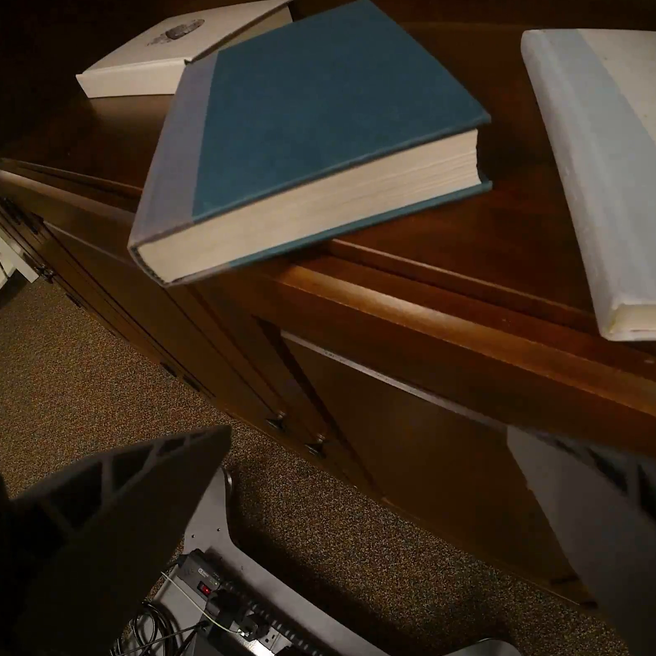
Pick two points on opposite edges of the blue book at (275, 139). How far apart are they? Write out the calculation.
Real span ≈ 15.9 cm
Endpoints: (146, 179), (459, 84)
Span in pixels = sqrt((459 - 146)^2 + (179 - 84)^2) = 327 px
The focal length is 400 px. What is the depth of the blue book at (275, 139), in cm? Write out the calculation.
Depth = focal length * real span / span in pixels = 400 * 15.9 / 327 = 19.4 cm
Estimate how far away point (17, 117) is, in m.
0.433
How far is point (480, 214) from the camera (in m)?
0.174
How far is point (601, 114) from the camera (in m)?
0.169
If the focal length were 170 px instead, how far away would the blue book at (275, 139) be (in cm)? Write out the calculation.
Depth = focal length * real span / span in pixels = 170 * 15.9 / 327 = 8.3 cm
